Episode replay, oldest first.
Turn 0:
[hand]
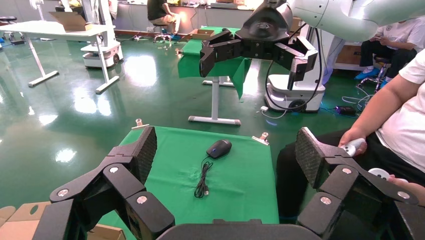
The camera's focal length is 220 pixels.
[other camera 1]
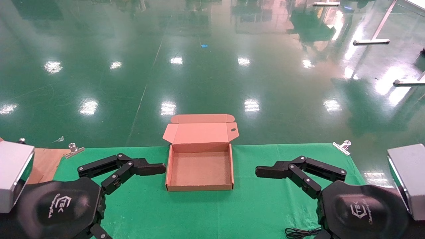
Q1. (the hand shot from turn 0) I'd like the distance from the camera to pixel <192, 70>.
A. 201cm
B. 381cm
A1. A. 201cm

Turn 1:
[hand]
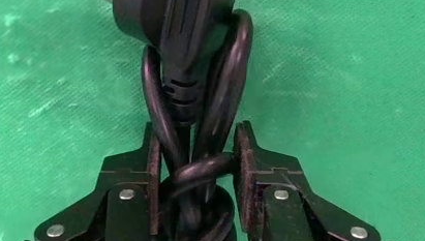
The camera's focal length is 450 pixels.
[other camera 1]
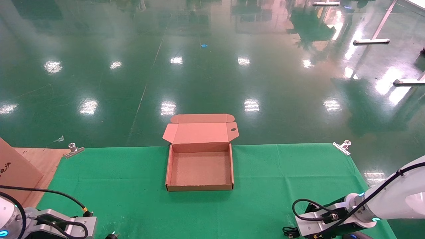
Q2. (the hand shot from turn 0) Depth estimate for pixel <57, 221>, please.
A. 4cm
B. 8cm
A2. B. 8cm

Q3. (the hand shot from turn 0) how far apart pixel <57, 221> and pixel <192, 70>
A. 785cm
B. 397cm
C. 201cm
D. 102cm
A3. C. 201cm

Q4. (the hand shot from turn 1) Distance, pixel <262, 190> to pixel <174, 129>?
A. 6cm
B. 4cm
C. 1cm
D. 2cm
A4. B. 4cm

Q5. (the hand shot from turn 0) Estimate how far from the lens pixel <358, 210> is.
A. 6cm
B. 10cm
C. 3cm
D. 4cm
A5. B. 10cm

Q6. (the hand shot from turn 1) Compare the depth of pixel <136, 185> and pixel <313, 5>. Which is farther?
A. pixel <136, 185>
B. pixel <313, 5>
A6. B. pixel <313, 5>

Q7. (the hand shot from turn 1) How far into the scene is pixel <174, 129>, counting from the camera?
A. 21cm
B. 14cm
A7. B. 14cm

